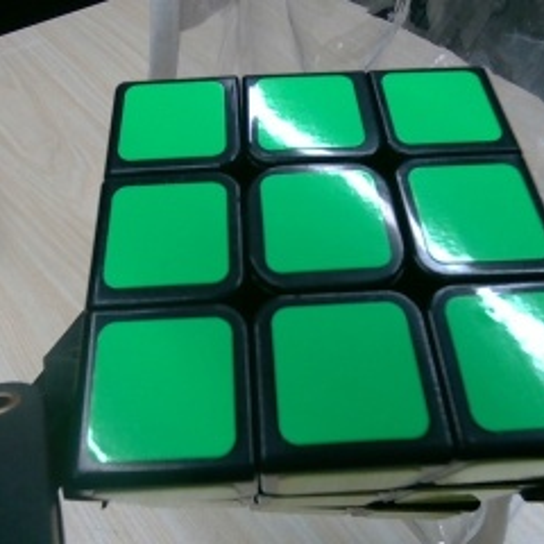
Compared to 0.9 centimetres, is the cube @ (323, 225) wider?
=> yep
